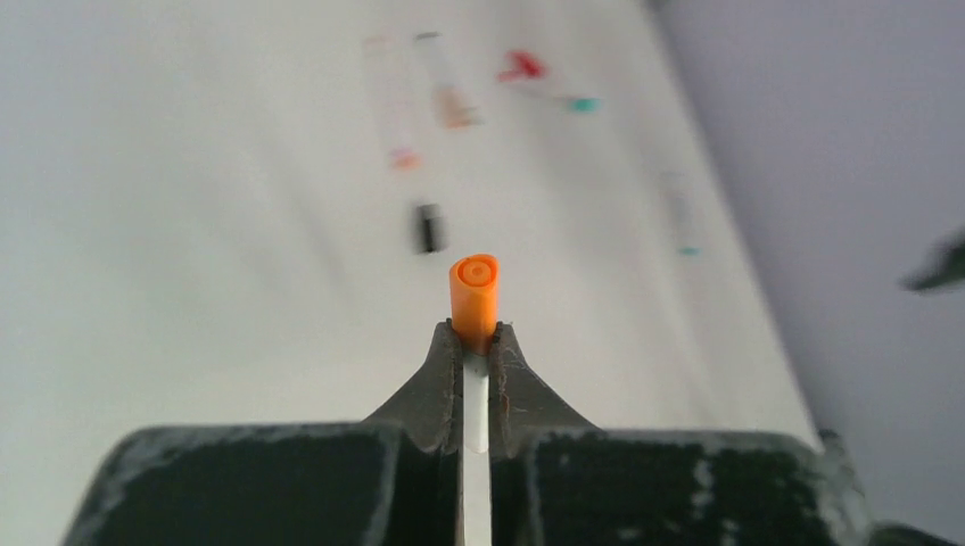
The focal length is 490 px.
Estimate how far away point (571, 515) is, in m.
0.031
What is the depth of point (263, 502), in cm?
3.1
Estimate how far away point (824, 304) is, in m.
0.674
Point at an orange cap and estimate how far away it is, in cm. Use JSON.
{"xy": [475, 298], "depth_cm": 11.7}
